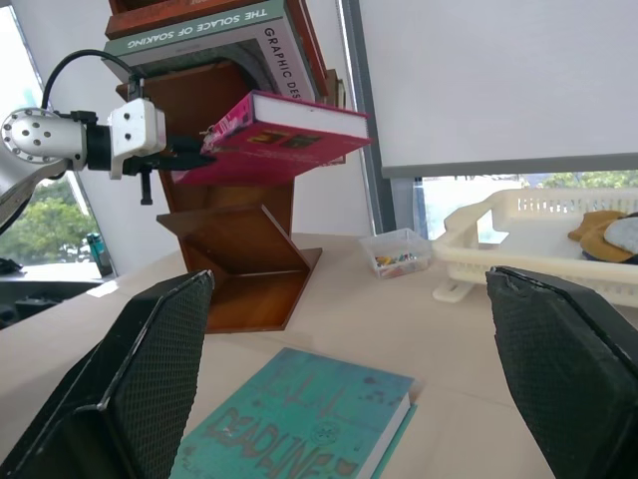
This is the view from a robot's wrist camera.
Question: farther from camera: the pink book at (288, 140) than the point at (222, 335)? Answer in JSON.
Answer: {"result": false}

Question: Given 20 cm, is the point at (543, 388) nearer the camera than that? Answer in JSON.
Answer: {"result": true}

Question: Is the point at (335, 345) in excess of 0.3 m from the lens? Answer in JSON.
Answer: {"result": true}

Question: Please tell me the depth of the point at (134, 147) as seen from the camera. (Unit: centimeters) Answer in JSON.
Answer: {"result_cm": 38.8}

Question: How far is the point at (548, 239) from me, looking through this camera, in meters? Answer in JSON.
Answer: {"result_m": 0.534}

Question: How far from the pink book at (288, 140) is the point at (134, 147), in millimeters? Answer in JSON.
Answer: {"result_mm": 153}

